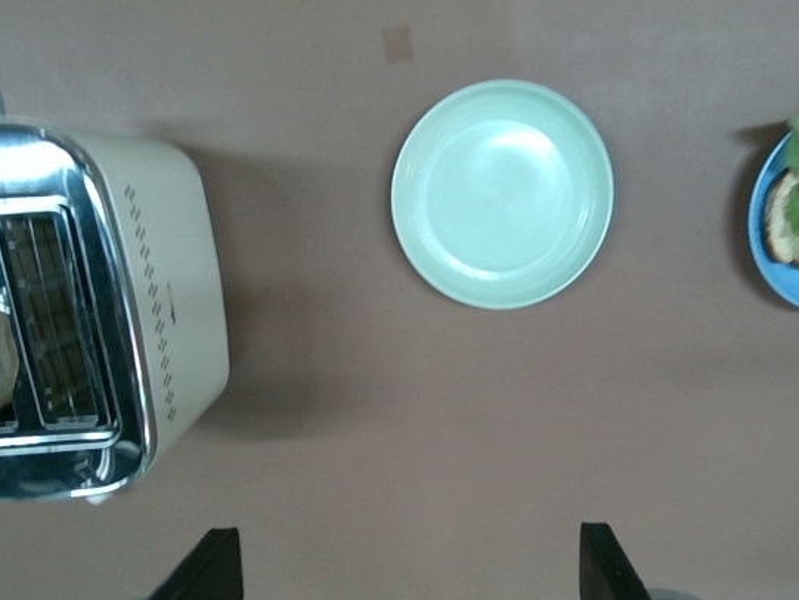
<question>If the image were flipped top to bottom before planning, on which side, right or left, would the toaster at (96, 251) appear? Format: JSON</question>
<answer>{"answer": "left"}</answer>
<question>The toaster sits toward which compass direction, west or east, if this photo was taken with the camera level and looking north? Format: JSON</question>
<answer>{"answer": "west"}</answer>
